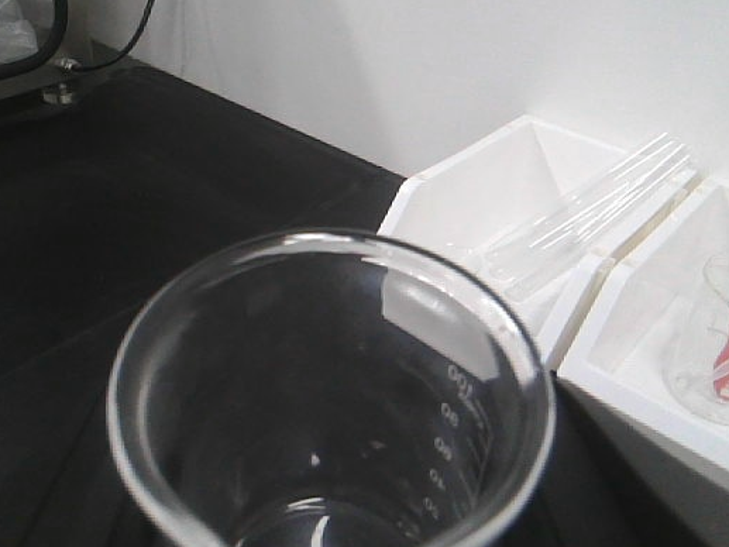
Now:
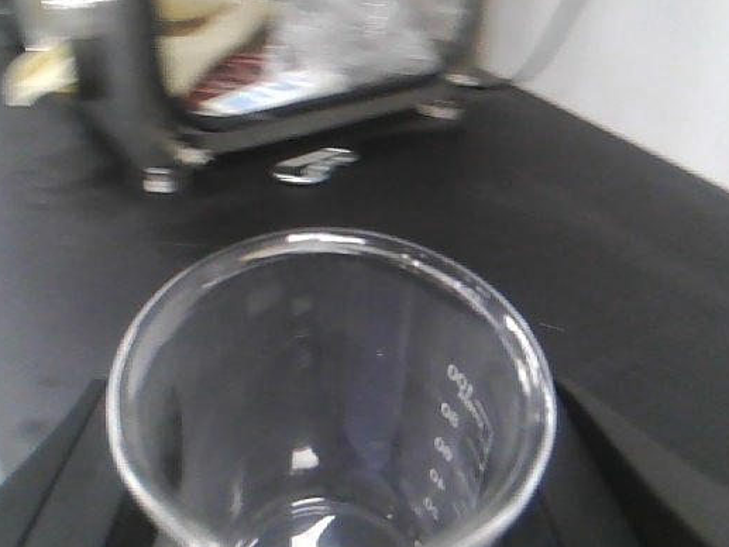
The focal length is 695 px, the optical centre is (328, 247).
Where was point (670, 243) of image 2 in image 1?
[265, 196]
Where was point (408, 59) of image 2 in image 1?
[7, 49]
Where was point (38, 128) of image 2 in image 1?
out of view
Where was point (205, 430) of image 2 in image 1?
moved
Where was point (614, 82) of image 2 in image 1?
[223, 58]
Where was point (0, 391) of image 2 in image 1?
out of view
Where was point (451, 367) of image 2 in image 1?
moved
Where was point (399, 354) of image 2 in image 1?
moved
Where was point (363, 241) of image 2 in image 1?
moved
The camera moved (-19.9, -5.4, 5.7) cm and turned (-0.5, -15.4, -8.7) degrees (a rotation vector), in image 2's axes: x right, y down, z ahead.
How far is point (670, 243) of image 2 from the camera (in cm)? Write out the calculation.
In image 1: (265, 196)
Lens distortion: small
Without the rotation = (265, 196) rotated by (0.5, 15.4, 8.7) degrees = (462, 194)
Shift in x = 462 - 670 = -208 px
Pixels from centre = 462 - 328 = 134 px
Depth = (focal length × move right - pixels from centre × move ahead) / shift = (695 × (-19.9) - 134 × 5.7) / (-208) = (-13830.5 - 763.8) / (-208) = -14594.3 / (-208) = 70.2 cm
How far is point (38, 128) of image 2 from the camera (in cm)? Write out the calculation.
In image 1: out of view, so can't triangulate
Depth by eye ≈ 86.5 cm
